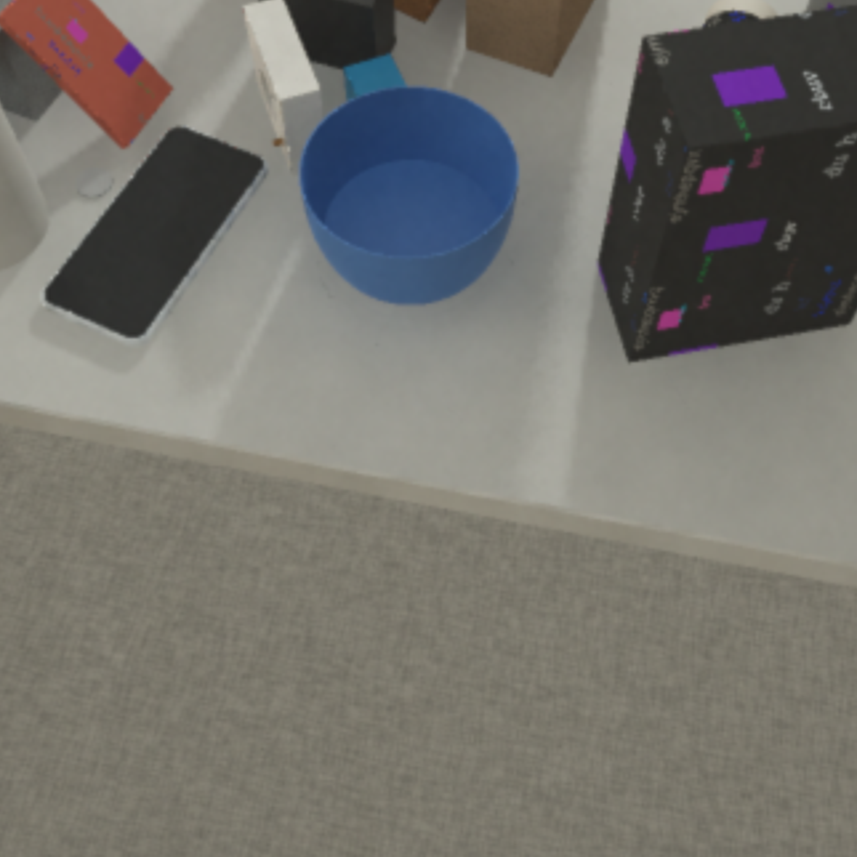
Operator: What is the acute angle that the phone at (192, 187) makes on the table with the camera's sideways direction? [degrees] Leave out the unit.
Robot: 64
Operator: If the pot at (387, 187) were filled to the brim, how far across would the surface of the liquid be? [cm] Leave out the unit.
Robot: 12.2
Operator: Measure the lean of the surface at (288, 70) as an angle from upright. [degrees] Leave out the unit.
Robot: 90
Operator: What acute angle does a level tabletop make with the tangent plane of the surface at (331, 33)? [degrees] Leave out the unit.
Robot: 90
